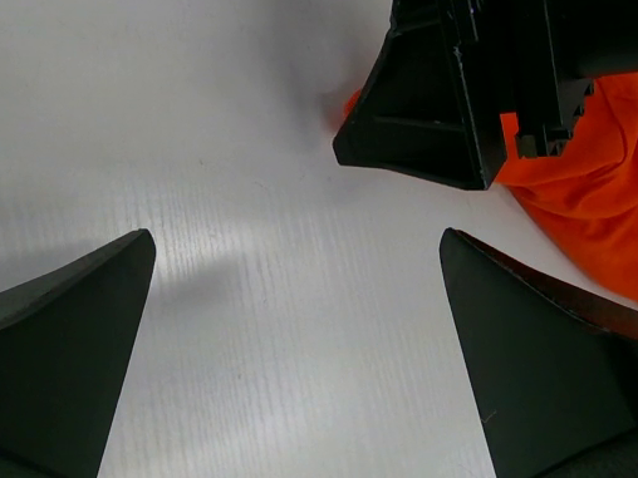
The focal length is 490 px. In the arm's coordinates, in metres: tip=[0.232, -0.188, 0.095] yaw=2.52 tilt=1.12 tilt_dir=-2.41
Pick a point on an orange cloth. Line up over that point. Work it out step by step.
Orange cloth: at (617, 201)
Going straight down, the gripper lands at: (221, 254)
Offset right in the picture ≈ 0.248 m
Offset up in the picture ≈ 0.036 m
Picture right, in the arm's axes = (cos(yaw), sin(yaw)) = (cos(2.52), sin(2.52)) = (-0.813, 0.582)
Picture up, in the arm's axes = (-sin(yaw), cos(yaw)) = (-0.582, -0.813)
Move = offset right × picture right + offset up × picture up = 0.248 × (-0.813, 0.582) + 0.036 × (-0.582, -0.813) = (-0.223, 0.115) m
Target = tip + move = (0.232, -0.188) + (-0.223, 0.115) = (0.009, -0.073) m
Distance to move = √((-0.223)² + 0.115²) = 0.251 m
Lined up before moving (within 0.02 m)? 0.251 ≥ 0.02, so no
